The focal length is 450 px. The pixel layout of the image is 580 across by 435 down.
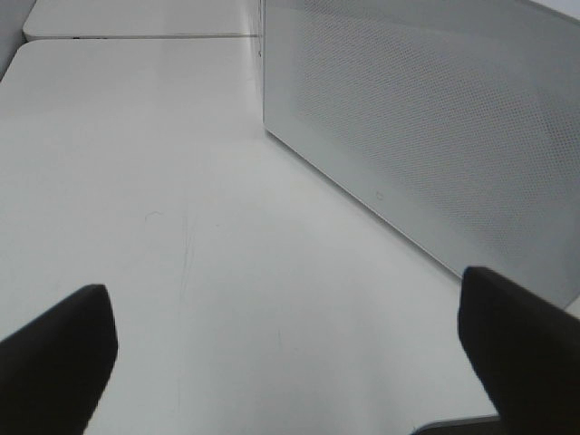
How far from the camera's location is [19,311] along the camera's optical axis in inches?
14.84

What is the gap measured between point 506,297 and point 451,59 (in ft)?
0.809

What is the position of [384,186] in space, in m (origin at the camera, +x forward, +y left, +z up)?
(0.426, -0.092, 0.011)

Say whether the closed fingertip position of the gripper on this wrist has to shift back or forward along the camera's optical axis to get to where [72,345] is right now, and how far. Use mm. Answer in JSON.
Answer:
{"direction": "back", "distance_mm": 22}

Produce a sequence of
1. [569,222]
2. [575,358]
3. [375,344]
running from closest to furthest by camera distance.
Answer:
[575,358]
[569,222]
[375,344]

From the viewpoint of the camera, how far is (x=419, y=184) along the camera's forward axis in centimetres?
39.0

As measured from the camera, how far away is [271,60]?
1.509ft

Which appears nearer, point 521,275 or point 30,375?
point 30,375

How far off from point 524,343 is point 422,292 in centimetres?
32.6

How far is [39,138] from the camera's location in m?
0.520

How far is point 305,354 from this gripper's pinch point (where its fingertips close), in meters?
0.261

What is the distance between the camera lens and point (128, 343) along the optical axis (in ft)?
1.191

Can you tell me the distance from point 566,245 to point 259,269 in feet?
0.800

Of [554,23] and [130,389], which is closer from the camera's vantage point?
[554,23]

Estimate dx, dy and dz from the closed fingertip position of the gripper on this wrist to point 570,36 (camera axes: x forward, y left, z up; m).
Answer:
(0.125, -0.154, 0.120)

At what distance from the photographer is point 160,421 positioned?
0.326 meters

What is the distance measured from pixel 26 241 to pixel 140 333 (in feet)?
0.501

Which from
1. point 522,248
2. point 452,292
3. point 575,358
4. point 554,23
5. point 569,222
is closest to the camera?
point 575,358

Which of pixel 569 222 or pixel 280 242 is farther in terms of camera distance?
pixel 280 242

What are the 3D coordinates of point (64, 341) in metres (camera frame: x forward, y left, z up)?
(0.096, 0.048, -0.031)

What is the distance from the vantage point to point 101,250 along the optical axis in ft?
1.382

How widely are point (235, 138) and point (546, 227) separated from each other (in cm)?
34.1

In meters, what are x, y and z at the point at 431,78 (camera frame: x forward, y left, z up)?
(0.326, -0.104, 0.087)

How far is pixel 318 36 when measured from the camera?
0.392 m

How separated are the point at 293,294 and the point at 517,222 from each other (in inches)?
7.49

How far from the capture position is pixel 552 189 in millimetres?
296

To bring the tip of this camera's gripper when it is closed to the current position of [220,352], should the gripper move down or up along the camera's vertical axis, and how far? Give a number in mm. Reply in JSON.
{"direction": "down", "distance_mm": 93}
